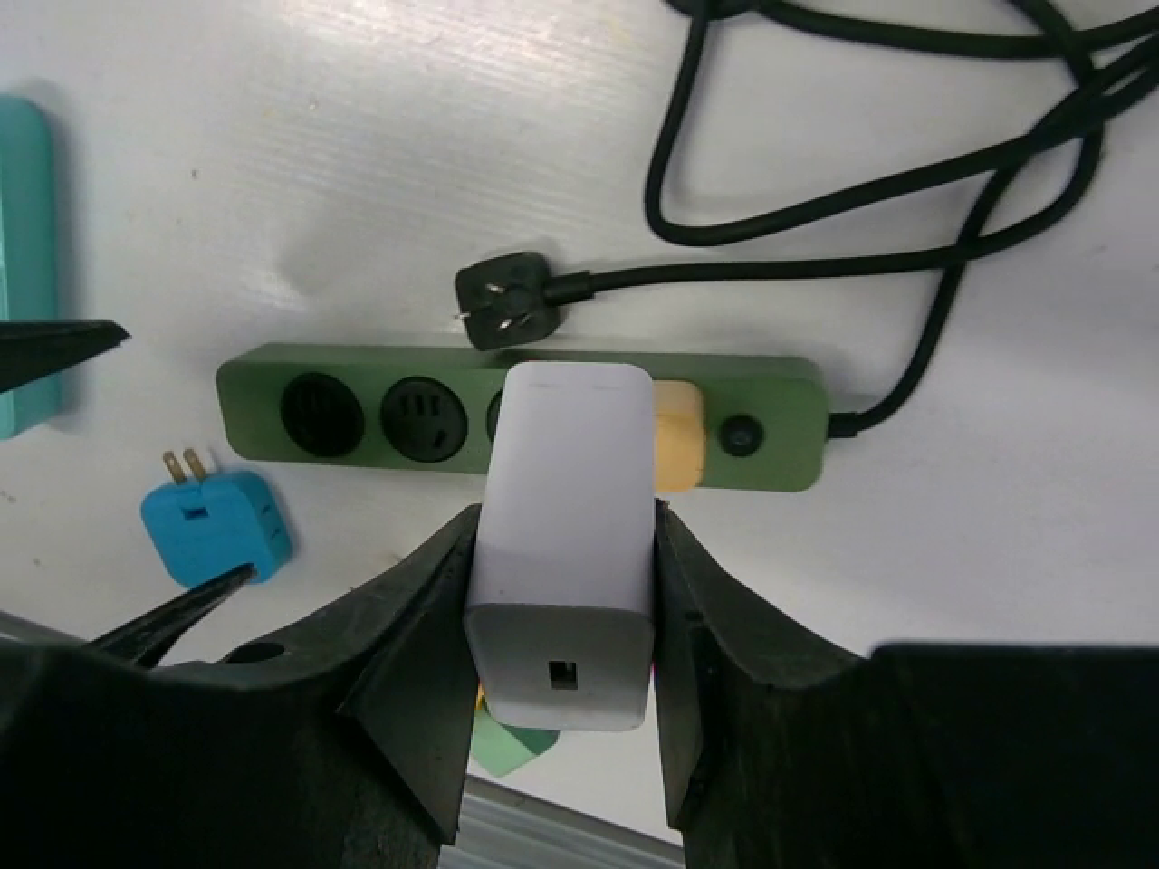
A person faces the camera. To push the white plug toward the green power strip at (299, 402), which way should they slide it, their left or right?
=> right
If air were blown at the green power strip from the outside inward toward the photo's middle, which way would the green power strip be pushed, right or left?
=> right
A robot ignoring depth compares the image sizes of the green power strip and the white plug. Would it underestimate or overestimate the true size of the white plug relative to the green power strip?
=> overestimate
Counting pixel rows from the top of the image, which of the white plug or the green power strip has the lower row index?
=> the green power strip
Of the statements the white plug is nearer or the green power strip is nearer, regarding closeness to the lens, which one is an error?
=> the green power strip is nearer
